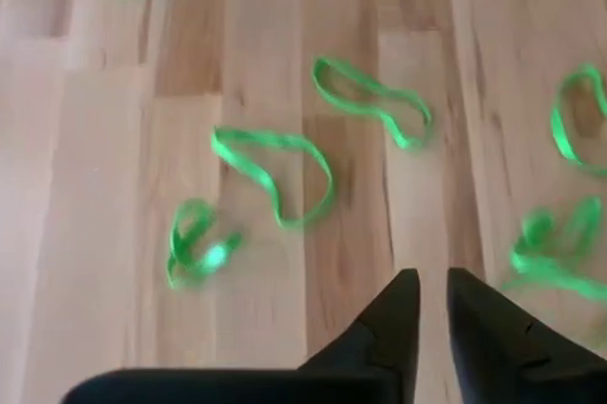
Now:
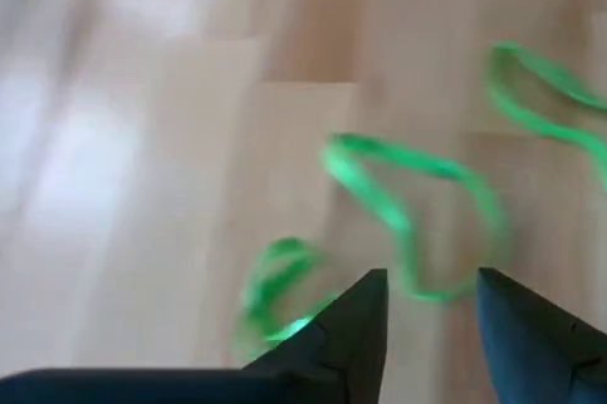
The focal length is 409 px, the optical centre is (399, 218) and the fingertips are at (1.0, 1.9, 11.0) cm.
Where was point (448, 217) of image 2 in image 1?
[299, 174]
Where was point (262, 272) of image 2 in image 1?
[177, 228]
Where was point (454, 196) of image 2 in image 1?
[301, 160]
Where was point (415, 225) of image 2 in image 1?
[278, 182]
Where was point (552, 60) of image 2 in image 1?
[353, 65]
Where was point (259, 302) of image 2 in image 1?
[179, 248]
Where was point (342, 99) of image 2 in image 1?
[217, 104]
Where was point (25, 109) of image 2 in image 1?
out of view
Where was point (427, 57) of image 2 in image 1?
[273, 69]
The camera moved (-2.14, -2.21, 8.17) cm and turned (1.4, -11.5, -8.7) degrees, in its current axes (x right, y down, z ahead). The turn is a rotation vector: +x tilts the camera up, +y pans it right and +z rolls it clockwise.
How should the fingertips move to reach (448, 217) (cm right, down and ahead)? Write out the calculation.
Same point in image 1: (299, 174)
Lens distortion: small
Without the rotation = (299, 174) rotated by (-1.4, 11.5, 8.7) degrees = (390, 177)
Shift in x = 390 - 448 = -58 px
Pixels from centre = 390 - 399 = -9 px
Depth = (focal length * move right - pixels from centre * move ahead) / shift = (409 * (-2.14) - (-9) * 8.17) / (-58) = (-875.26 - (-73.53)) / (-58) = -801.73 / (-58) = 13.8 cm
Right of the camera = (x - centre x) * depth / focal length = (448 - 399) * 13.8 / 409 = 1.7 cm
Down from the camera = (y - centre y) * depth / focal length = (217 - 218) * 13.8 / 409 = 0.0 cm
From the fingertips = (right, down, depth) - fingertips = (1.7, 0.0, 13.8) - (1.0, 1.9, 11.0) = (0.7, -1.9, 2.8) cm
Between the fingers? no
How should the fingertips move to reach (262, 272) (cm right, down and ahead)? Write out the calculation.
Same point in image 1: (177, 228)
Lens distortion: small
Without the rotation = (177, 228) rotated by (-1.4, 11.5, 8.7) degrees = (274, 212)
Shift in y = 212 - 272 = -60 px
Pixels from centre = 212 - 218 = -6 px
Depth = (focal length * move down - pixels from centre * move ahead) / shift = (409 * (-2.21) - (-6) * 8.17) / (-60) = (-903.89 - (-49.02)) / (-60) = -854.87 / (-60) = 14.2 cm
Right of the camera = (x - centre x) * depth / focal length = (262 - 399) * 14.2 / 409 = -4.8 cm
Down from the camera = (y - centre y) * depth / focal length = (272 - 218) * 14.2 / 409 = 1.9 cm
From the fingertips = (right, down, depth) - fingertips = (-4.8, 1.9, 14.2) - (1.0, 1.9, 11.0) = (-5.8, 0.0, 3.2) cm
Between the fingers? no
